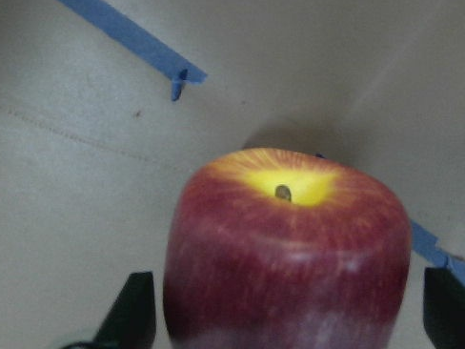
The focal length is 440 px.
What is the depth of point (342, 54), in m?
0.159
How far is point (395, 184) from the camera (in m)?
0.168
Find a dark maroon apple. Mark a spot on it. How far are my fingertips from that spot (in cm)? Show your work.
Where the fingertips would meet: pixel (286, 279), depth ≈ 16.0 cm
Dark maroon apple: pixel (288, 249), depth ≈ 10.5 cm
Forward = object depth - fingertip depth = 10.5 - 16.0 = -5.5 cm
Right of the fingertips ≈ -0.4 cm
Down from the fingertips ≈ -2.7 cm
Total distance = √(forward² + right² + down²) = √((-5.5)² + (-0.4)² + (-2.7)²) = 6.1 cm
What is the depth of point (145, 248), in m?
0.187
